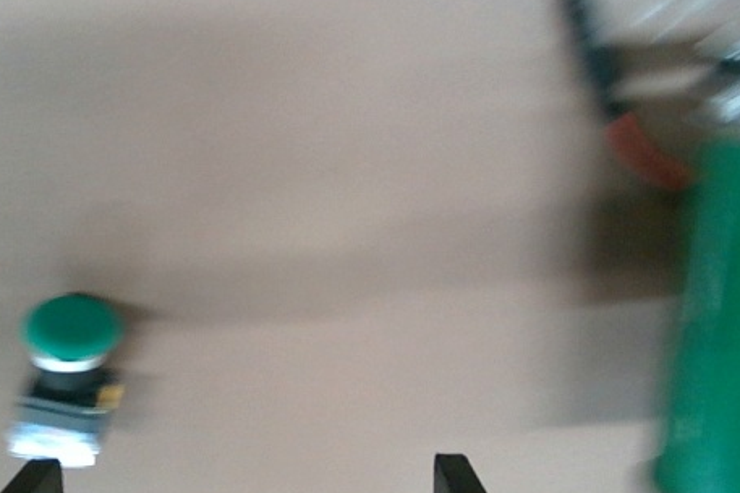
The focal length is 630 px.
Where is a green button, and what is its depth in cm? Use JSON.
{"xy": [76, 326], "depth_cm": 27.0}
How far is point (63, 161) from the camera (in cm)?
26.0
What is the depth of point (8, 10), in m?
0.235
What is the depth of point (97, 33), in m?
0.237
